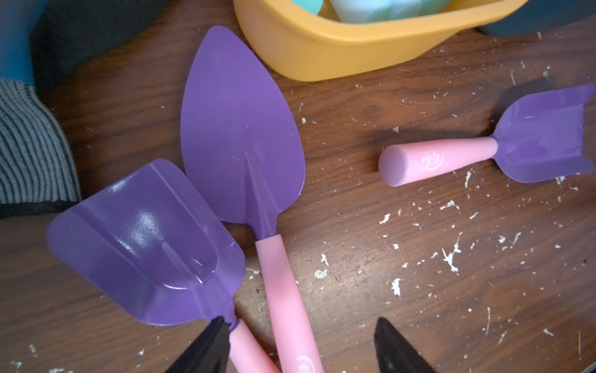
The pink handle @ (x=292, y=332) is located 0.034 meters from the end effector's fingertips.
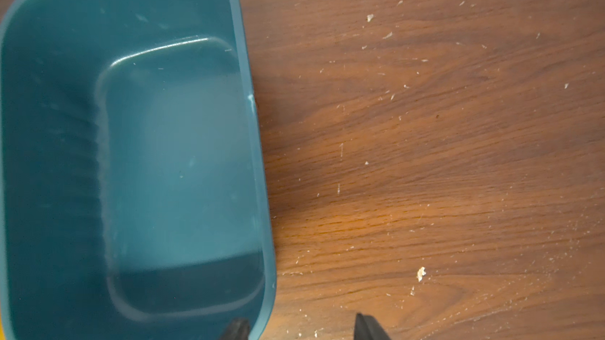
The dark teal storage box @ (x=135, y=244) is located 0.169 meters from the end effector's fingertips.
